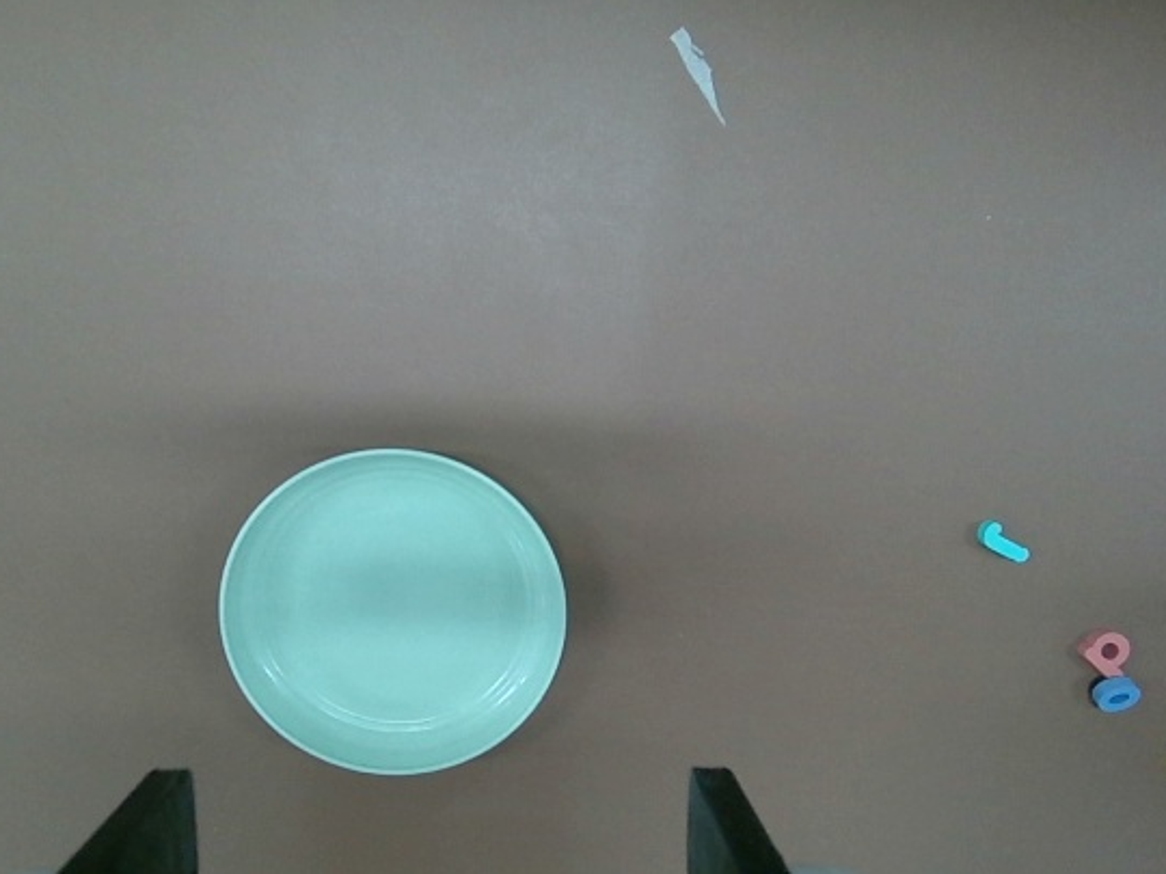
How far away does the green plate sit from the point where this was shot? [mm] 499mm
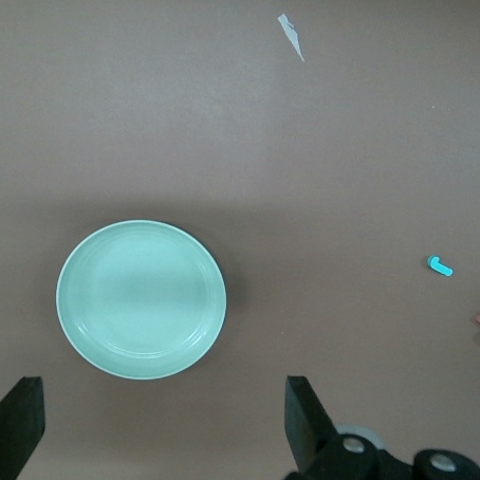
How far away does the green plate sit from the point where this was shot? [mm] 498mm
